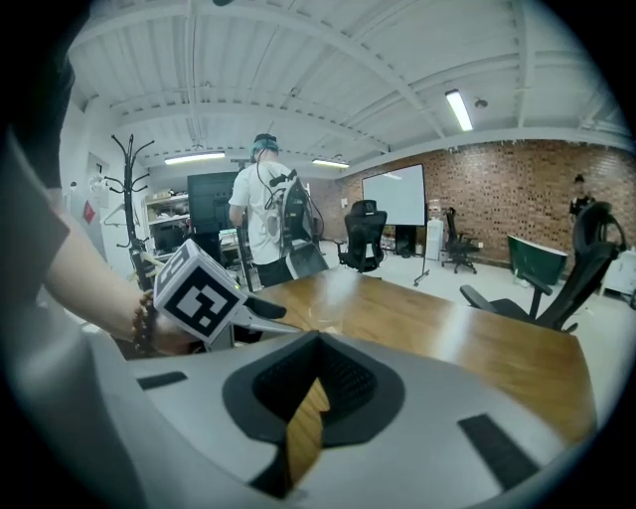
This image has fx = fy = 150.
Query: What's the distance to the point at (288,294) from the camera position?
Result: 568 mm
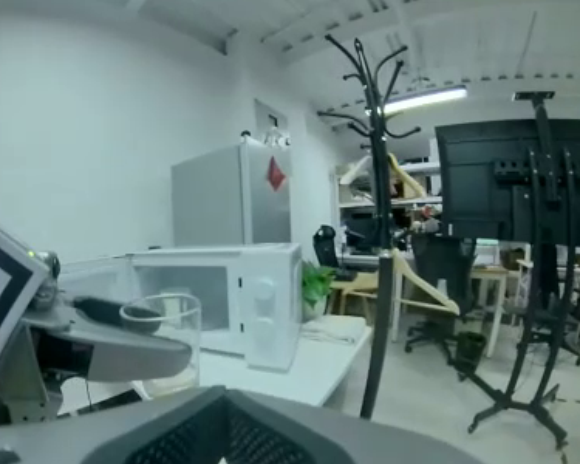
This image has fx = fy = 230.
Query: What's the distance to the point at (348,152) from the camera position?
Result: 3755 mm
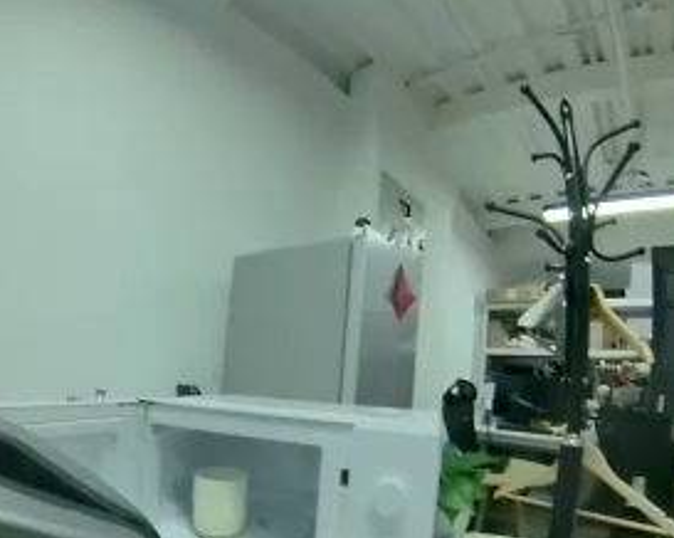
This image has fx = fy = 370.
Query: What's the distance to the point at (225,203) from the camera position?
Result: 1422 mm
